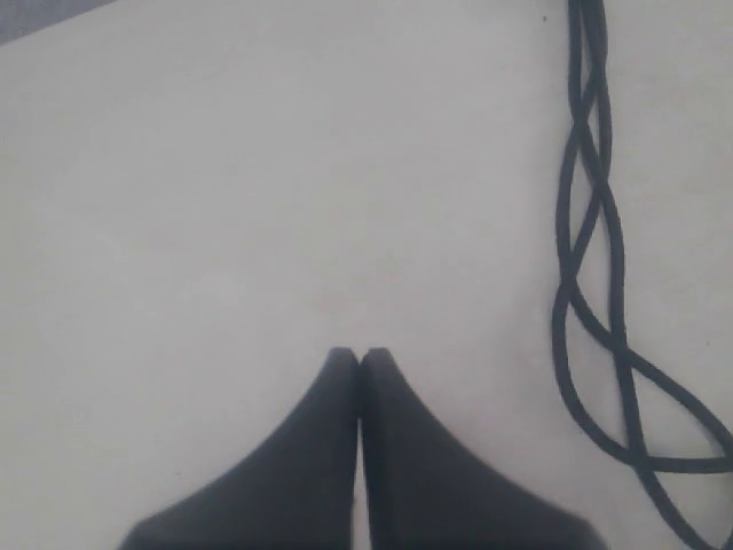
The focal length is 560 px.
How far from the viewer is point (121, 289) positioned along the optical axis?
352 mm

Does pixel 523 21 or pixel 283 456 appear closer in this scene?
pixel 283 456

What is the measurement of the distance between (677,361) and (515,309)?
3.08 inches

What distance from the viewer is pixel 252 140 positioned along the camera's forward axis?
37.4 cm

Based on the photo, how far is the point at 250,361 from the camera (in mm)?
320

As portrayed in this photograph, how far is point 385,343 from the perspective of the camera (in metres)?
0.308

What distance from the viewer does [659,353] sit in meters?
0.278

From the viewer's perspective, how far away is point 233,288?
338 mm

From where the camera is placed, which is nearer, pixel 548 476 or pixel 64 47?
pixel 548 476

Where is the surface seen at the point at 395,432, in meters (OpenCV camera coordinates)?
(0.004, 0.026, 0.080)

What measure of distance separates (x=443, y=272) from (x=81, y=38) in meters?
0.339

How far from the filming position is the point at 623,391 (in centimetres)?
27.3

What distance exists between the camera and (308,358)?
314 mm

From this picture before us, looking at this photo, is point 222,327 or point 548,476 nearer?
point 548,476

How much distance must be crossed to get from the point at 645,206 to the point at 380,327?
0.156 metres

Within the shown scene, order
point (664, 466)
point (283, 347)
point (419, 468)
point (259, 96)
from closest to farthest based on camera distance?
point (419, 468)
point (664, 466)
point (283, 347)
point (259, 96)

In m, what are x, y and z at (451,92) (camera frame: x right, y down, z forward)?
(0.055, -0.100, 0.358)

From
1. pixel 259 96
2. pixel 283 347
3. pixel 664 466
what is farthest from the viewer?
pixel 259 96

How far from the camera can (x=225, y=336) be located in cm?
32.8

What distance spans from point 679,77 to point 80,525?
0.414 meters

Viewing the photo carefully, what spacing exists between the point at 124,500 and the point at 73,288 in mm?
134

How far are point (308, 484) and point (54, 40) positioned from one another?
1.586 ft

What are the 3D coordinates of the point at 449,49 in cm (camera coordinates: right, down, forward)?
(5.5, -13.1, 37.0)
